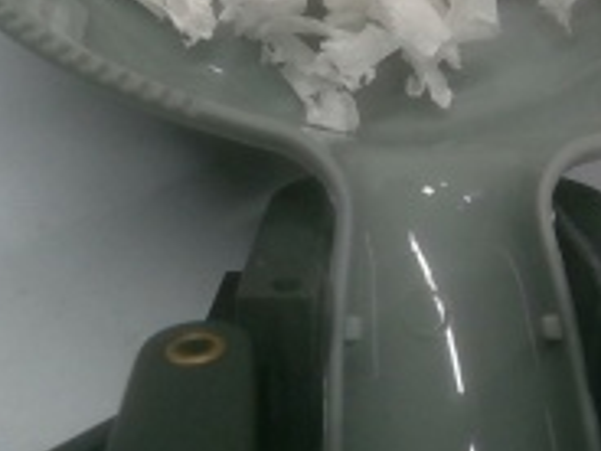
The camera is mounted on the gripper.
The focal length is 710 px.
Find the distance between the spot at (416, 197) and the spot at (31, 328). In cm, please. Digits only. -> 7.3
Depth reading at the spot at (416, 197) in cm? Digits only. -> 9.4
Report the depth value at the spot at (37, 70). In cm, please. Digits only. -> 14.6
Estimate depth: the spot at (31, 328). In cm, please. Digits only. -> 12.8
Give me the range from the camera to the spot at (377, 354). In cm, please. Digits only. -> 8.2
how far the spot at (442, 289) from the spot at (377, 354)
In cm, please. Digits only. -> 1.2
